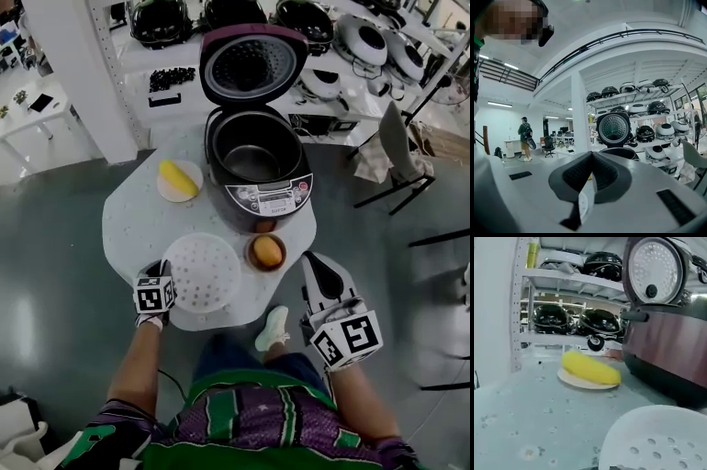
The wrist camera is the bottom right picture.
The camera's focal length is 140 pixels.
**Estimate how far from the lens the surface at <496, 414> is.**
17.6 centimetres

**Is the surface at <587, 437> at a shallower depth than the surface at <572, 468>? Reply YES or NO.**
NO

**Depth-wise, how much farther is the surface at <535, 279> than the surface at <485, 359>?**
16.9 centimetres

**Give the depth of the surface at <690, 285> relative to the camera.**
152.1 centimetres

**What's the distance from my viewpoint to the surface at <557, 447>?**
13.3 centimetres

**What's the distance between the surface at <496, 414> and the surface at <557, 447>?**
11.4 centimetres

